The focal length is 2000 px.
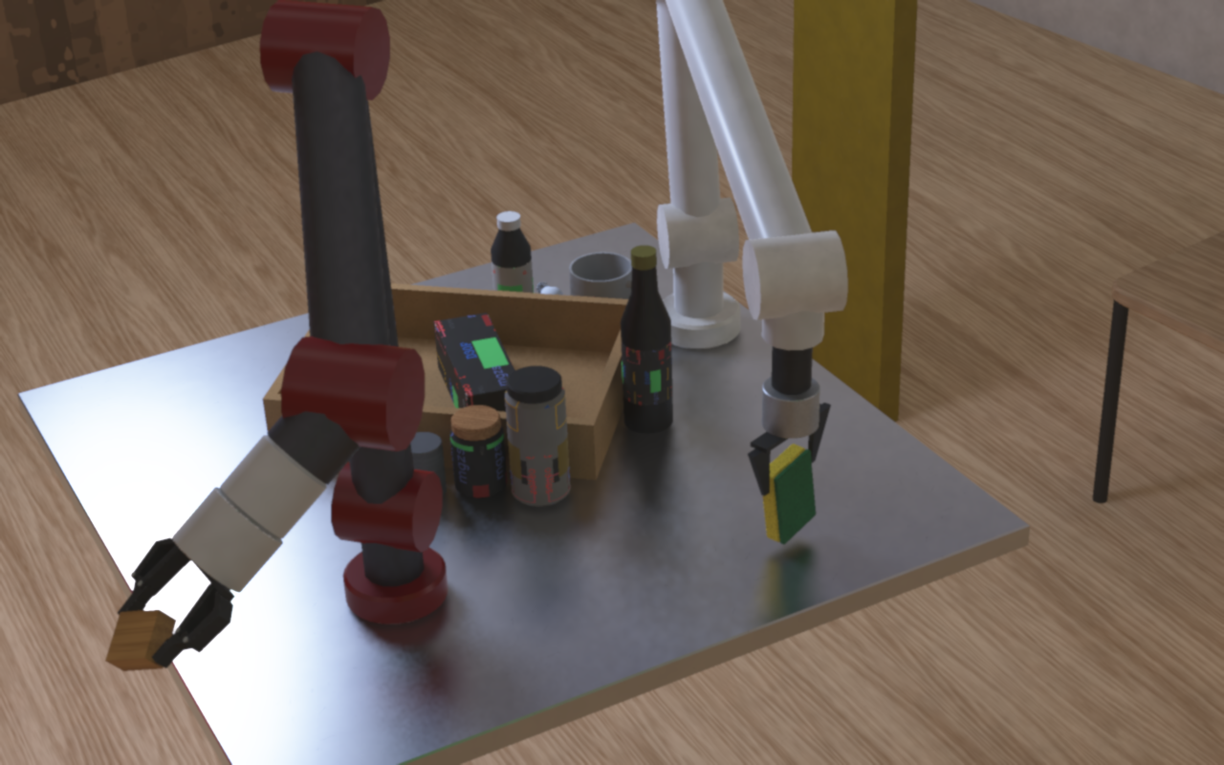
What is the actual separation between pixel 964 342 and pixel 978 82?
1.45 meters

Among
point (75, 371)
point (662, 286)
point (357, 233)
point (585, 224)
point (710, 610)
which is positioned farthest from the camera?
point (585, 224)

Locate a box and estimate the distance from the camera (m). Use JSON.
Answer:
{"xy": [472, 361], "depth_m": 2.422}

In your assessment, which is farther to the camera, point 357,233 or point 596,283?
point 596,283

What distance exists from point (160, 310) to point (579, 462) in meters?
2.46

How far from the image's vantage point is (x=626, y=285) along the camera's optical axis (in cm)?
259.4

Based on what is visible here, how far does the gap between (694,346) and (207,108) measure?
3312 millimetres

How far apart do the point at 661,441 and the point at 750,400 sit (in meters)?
0.14

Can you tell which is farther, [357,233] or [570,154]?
[570,154]

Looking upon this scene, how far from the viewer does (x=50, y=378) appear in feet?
14.12

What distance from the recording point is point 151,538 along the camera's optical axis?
2.25 meters

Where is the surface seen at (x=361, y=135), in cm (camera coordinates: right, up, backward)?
(-21.7, 21.4, -173.0)

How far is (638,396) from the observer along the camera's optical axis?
7.796 feet

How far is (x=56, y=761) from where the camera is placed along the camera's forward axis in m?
3.24

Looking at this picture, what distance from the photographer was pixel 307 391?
1583 millimetres

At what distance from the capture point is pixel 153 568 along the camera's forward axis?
1623mm

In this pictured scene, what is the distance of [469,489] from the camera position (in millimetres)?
2281

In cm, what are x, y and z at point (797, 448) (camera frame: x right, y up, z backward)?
(20.1, -7.2, -215.4)
